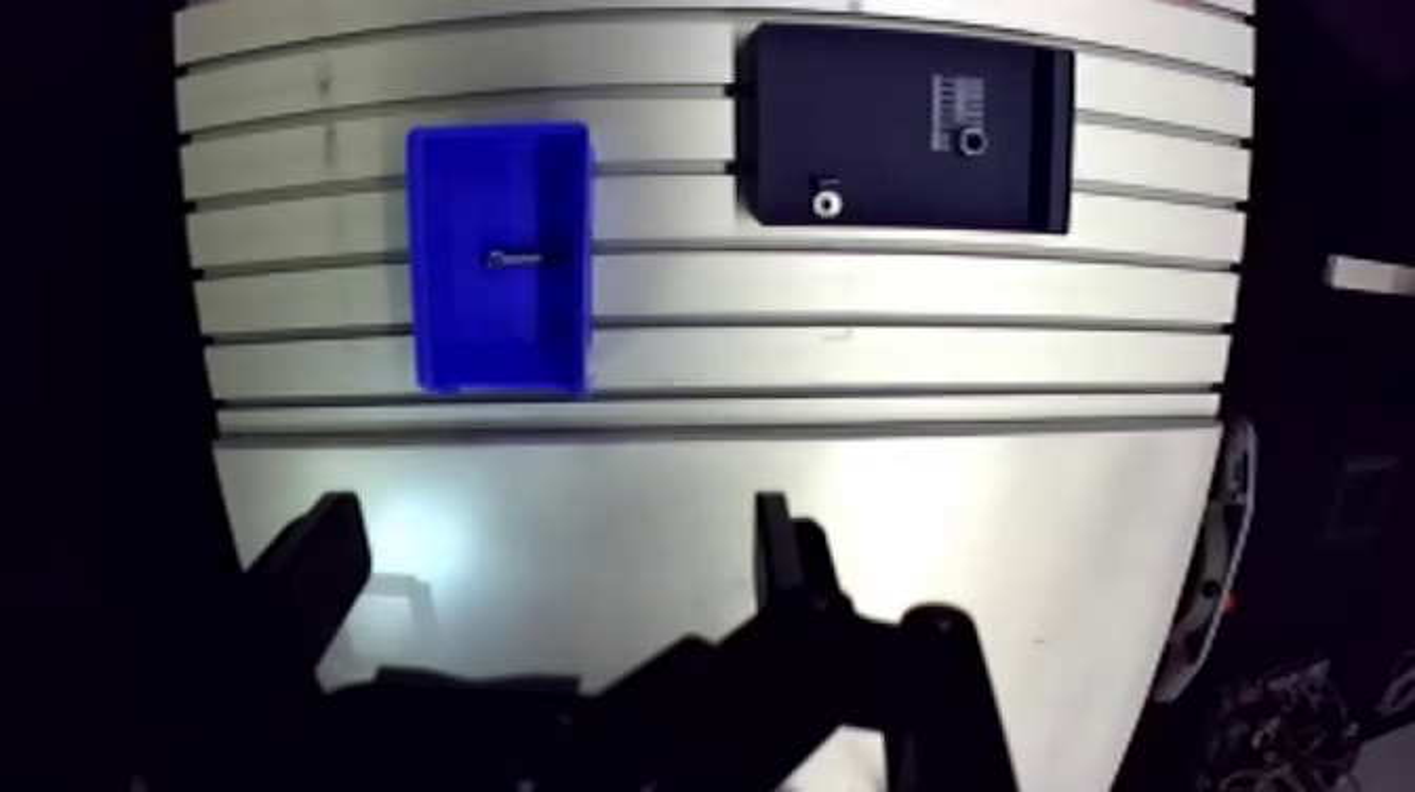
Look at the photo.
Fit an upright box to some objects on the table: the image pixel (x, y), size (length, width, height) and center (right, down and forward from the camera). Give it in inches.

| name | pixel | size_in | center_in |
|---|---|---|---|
| blue plastic bin | [500, 218] | [6.5, 4.1, 2.9] | [-4.7, -3.2, 18.5] |

